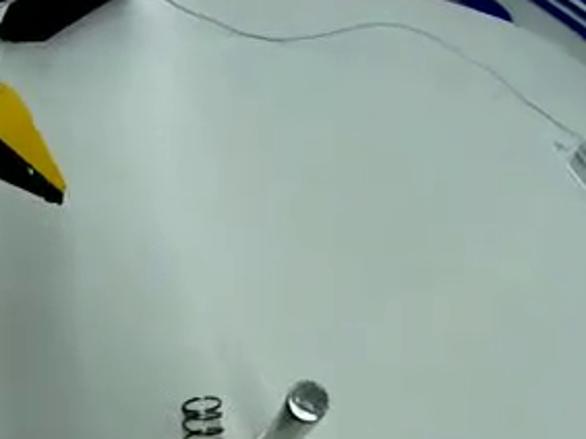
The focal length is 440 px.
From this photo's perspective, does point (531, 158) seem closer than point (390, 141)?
No

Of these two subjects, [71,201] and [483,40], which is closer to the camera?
[71,201]

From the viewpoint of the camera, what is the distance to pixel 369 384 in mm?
178

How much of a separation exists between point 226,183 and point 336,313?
99 mm

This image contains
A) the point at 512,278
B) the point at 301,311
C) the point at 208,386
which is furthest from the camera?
the point at 512,278

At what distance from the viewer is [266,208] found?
0.240 metres

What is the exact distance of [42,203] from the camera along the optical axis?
0.716 ft

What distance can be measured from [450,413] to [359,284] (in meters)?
0.076

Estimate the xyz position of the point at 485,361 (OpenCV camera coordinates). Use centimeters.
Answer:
(10.0, 6.4, 19.9)

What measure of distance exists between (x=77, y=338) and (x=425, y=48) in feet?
1.626

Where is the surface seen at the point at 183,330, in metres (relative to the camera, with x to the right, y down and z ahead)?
(-0.047, 0.047, 0.179)

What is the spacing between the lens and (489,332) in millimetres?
213

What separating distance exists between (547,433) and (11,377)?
0.258m

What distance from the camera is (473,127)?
0.370m

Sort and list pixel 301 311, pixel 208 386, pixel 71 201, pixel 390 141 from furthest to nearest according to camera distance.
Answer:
pixel 390 141, pixel 71 201, pixel 301 311, pixel 208 386

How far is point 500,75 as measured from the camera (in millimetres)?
507

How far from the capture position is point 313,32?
452 mm

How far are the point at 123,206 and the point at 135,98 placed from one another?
0.392ft

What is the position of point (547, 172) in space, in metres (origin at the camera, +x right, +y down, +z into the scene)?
(0.234, -0.059, 0.355)

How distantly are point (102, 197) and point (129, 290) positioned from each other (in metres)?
0.068

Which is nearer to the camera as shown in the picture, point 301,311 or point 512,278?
point 301,311

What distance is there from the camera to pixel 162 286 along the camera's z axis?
0.193 metres

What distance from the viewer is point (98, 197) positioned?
0.743ft
